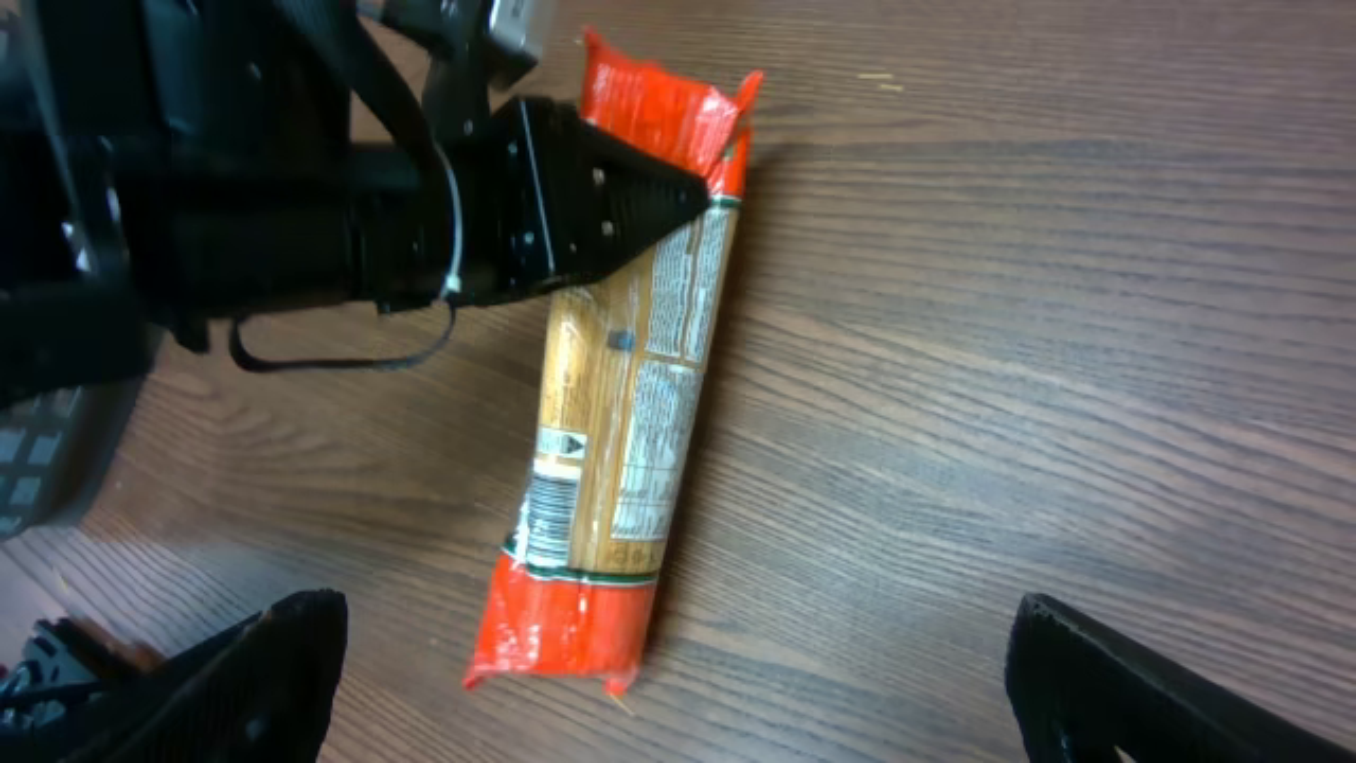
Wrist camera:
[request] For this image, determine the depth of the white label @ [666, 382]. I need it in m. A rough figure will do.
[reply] Roughly 0.32 m from the viewpoint.
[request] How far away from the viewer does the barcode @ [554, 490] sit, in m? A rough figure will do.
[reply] About 0.30 m from the camera.
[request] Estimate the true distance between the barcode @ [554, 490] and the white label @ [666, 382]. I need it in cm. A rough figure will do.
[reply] Estimated: 7 cm.
